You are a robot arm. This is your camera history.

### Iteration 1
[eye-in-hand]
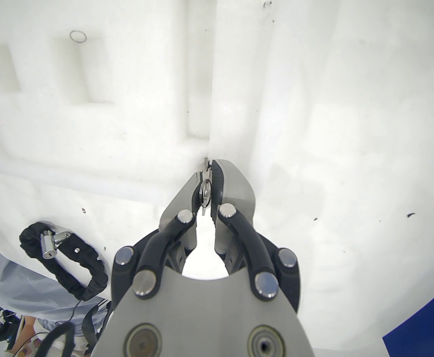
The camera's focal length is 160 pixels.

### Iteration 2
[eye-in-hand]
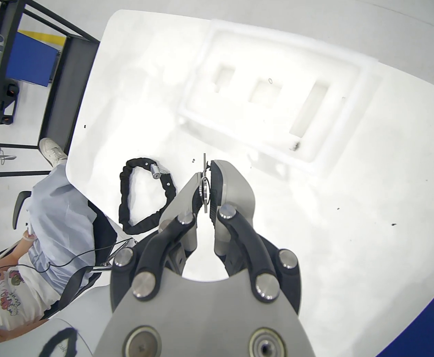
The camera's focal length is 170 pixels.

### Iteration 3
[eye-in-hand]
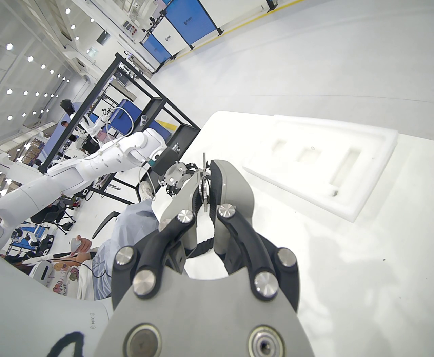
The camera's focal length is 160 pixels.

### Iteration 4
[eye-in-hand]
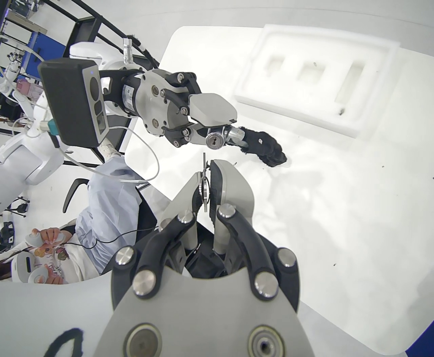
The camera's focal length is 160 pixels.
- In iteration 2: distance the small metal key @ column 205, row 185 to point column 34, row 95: 278.9cm.
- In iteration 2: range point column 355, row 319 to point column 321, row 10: 126.8cm.
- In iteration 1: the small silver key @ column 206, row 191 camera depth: 11.0cm.
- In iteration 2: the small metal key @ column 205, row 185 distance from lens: 11.0cm.
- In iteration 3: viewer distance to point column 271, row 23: 219.2cm.
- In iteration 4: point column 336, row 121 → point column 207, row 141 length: 32.3cm.
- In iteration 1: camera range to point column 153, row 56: 10.5cm.
